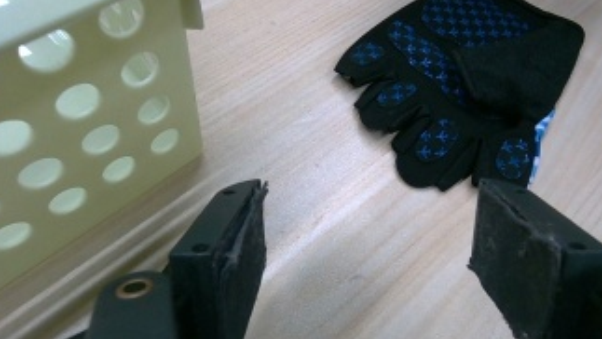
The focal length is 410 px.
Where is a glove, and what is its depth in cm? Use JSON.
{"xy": [463, 62], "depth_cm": 16.6}
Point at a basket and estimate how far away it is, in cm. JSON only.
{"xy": [71, 118], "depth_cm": 8.8}
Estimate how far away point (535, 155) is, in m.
0.156
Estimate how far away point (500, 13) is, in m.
0.195
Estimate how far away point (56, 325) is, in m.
0.112
